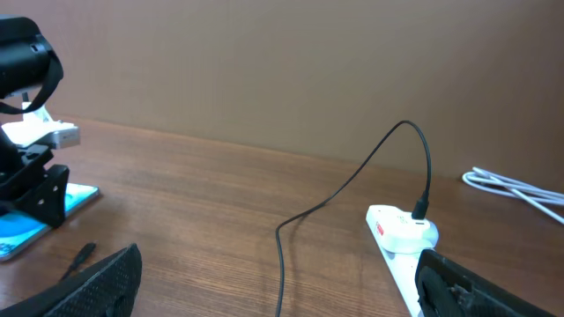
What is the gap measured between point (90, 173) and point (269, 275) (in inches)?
13.64

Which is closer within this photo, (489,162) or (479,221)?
(479,221)

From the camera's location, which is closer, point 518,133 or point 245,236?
point 245,236

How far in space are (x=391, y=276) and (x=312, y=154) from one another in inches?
13.01

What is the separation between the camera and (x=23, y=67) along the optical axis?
10.58 inches

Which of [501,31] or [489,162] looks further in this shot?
[489,162]

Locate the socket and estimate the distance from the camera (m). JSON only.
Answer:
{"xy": [407, 280], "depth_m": 0.307}

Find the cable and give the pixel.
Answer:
(281, 255)

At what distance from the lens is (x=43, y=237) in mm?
331

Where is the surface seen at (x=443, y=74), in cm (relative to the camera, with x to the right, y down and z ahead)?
(30.1, -15.3, 51.9)

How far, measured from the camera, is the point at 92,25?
591 mm

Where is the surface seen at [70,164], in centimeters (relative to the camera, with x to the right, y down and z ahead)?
(-35.5, 1.1, 48.2)

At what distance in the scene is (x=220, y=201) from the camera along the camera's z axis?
0.434 metres

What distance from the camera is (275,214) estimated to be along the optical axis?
420mm

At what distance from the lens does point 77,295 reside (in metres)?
0.066

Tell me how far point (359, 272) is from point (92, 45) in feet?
2.233

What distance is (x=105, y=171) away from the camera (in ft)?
1.553

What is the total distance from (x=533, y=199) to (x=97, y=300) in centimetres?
68.3

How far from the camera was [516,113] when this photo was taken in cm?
52.6
